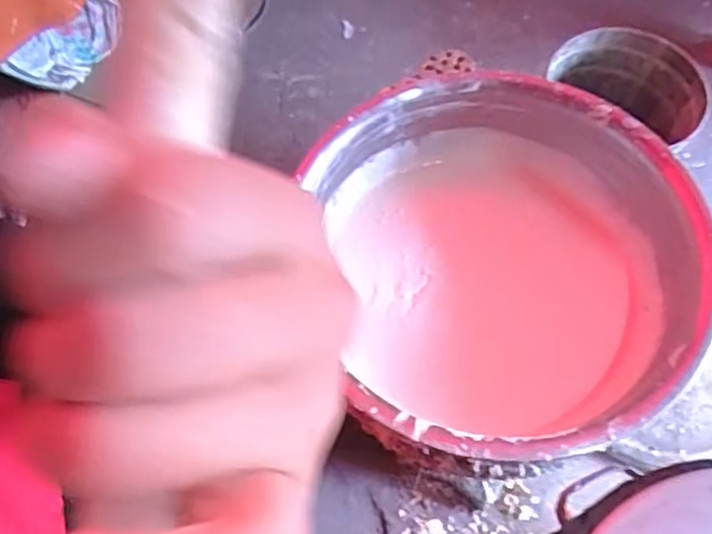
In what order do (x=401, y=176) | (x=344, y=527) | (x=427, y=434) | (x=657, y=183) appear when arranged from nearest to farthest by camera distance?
(x=427, y=434) → (x=657, y=183) → (x=401, y=176) → (x=344, y=527)

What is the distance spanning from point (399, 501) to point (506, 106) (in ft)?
2.765

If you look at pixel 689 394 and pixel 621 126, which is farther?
pixel 689 394

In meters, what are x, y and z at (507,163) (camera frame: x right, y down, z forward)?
(0.231, -0.158, 0.971)

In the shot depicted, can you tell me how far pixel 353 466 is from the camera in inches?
54.39

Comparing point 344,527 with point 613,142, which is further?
point 344,527

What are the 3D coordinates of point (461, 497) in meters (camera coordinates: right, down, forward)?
(0.216, 0.474, 1.329)

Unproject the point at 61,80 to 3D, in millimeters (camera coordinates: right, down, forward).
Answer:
(-851, -538, 1763)

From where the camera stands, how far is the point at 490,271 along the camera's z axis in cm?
97.6

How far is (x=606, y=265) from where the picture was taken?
3.019 ft

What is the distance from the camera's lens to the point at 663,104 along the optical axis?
1.402 metres

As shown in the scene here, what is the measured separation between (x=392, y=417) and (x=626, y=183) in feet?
1.610

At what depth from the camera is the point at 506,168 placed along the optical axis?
38.31 inches

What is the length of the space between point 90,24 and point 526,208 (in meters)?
1.571

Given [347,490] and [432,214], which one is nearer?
[432,214]

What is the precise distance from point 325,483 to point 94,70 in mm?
1315

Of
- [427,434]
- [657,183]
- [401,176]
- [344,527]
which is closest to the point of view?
[427,434]

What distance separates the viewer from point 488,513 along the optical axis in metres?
1.322

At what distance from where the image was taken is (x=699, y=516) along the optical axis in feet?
1.703

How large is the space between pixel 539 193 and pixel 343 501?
0.783 meters

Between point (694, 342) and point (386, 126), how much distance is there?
1.571 ft

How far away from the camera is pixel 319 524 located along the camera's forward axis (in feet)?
4.364

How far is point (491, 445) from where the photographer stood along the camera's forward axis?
0.681 meters
